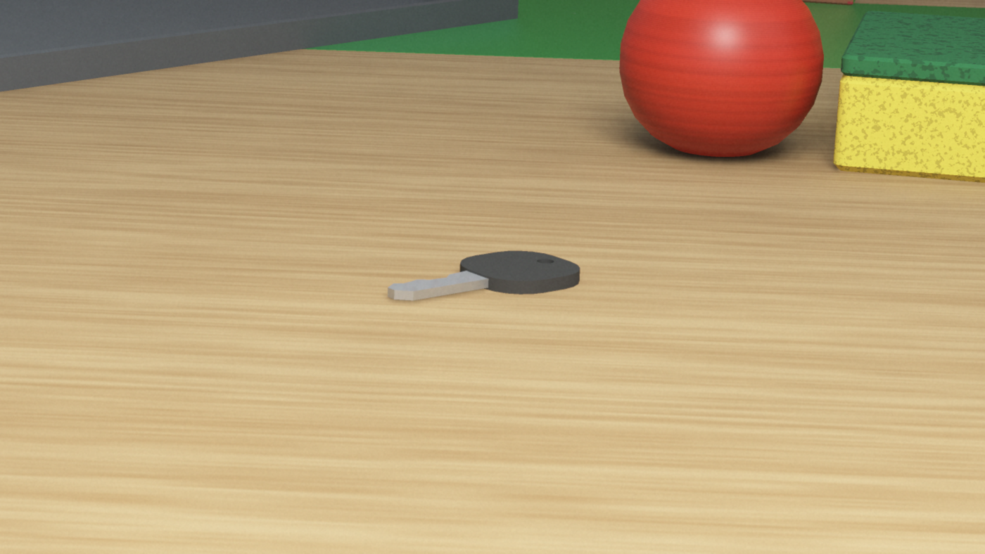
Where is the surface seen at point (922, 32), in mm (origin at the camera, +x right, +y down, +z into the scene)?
(135, -77, 638)

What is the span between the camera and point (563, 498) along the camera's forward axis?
0.331m

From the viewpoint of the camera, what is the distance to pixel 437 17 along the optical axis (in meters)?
0.842

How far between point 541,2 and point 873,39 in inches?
13.45

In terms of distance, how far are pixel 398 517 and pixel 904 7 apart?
0.709m

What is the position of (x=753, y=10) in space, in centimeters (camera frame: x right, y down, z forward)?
(7.4, -7.6, 57.9)

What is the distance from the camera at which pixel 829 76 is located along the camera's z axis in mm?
765

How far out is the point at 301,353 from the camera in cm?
40.2

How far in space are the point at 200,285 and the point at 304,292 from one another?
2.3cm

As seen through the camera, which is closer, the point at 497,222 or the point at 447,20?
the point at 497,222

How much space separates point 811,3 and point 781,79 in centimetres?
40.9

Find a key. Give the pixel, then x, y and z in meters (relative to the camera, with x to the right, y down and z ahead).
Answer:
[497, 276], at (0.001, 0.000, 0.452)

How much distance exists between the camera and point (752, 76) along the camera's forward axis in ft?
1.892

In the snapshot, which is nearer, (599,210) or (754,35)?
(599,210)

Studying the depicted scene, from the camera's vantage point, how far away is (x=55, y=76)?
684 mm

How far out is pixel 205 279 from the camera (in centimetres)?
45.3

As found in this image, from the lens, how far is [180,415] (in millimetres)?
363

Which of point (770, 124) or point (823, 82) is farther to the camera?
point (823, 82)
